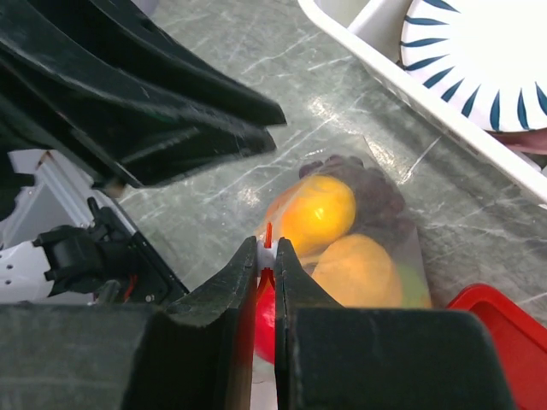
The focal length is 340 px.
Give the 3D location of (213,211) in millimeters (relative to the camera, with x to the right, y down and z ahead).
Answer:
(-101, 12, 510)

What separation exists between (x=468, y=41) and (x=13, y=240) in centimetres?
85.7

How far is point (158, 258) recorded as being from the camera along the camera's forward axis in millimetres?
545

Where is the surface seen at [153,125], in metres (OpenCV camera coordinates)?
(-0.062, -0.038, 0.163)

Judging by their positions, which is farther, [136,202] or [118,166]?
[136,202]

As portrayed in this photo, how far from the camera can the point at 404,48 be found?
0.347m

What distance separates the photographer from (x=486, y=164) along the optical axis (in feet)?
1.231

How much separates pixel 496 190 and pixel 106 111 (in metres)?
0.388

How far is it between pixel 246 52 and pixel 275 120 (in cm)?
36.9

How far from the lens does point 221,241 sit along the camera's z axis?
50.2 cm

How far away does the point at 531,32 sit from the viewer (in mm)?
310

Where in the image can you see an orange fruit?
(318, 214)

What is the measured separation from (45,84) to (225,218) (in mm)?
372

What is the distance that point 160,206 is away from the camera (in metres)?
0.549

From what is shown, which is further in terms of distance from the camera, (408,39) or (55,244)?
(55,244)

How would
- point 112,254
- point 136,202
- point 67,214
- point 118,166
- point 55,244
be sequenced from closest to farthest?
point 118,166 → point 55,244 → point 112,254 → point 136,202 → point 67,214

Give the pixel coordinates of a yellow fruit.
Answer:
(355, 272)

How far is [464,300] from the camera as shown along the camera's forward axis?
30.8 centimetres

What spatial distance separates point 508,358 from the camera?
1.160 feet
